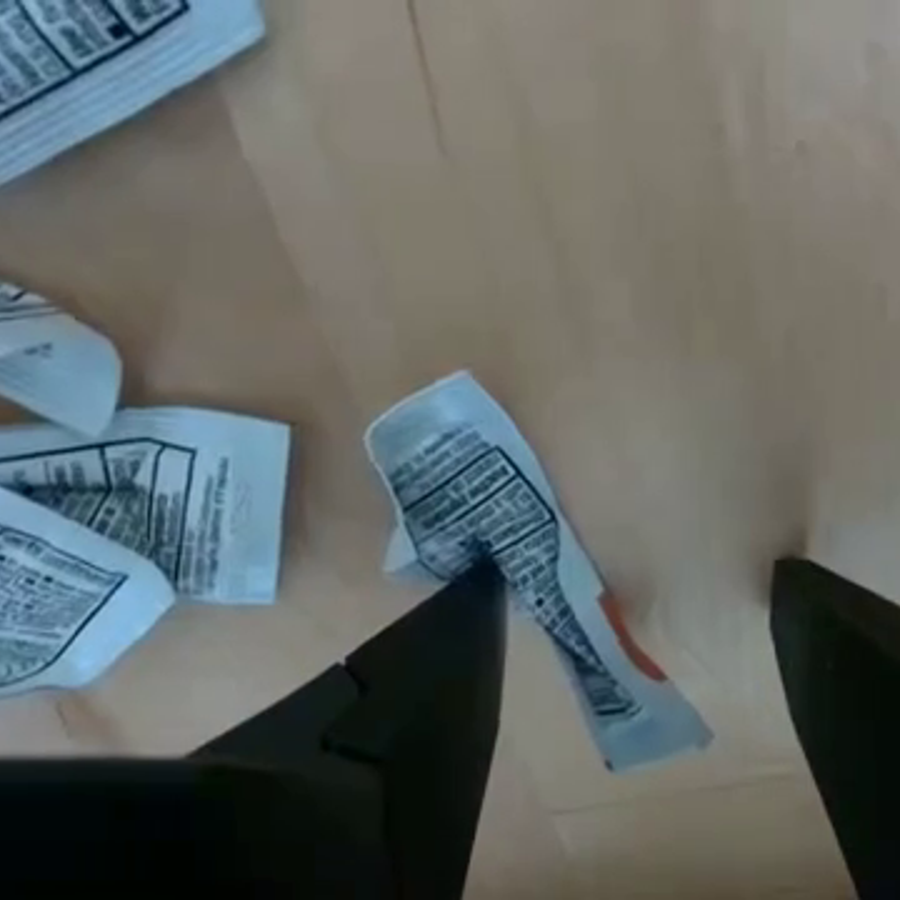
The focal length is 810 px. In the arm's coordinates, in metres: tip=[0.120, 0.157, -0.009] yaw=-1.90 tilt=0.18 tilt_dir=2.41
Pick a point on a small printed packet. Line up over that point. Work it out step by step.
Small printed packet: at (506, 541)
Spot straight below the gripper: (638, 591)
Error right in the picture ≈ -0.017 m
Error up in the picture ≈ 0.009 m
Picture right, in the arm's axes = (cos(yaw), sin(yaw)) = (cos(-1.90), sin(-1.90)) = (-0.323, -0.946)
Picture up, in the arm's axes = (-sin(yaw), cos(yaw)) = (0.946, -0.323)
Move = error right × picture right + error up × picture up = -0.017 × (-0.323, -0.946) + 0.009 × (0.946, -0.323) = (0.014, 0.013) m
New position = tip + move = (0.120, 0.157) + (0.014, 0.013) = (0.134, 0.170) m
Length of the move = √(0.014² + 0.013²) = 0.019 m
Lined up before moving (within 0.02 m)? 0.019 < 0.02, so yes
